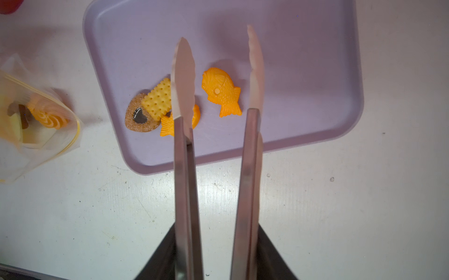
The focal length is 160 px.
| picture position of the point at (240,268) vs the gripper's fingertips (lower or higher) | lower |
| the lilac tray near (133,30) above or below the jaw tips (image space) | above |
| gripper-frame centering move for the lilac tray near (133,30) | 0.118 m left, 0.117 m up |
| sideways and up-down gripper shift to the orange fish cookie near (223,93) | 0.005 m right, 0.048 m up |
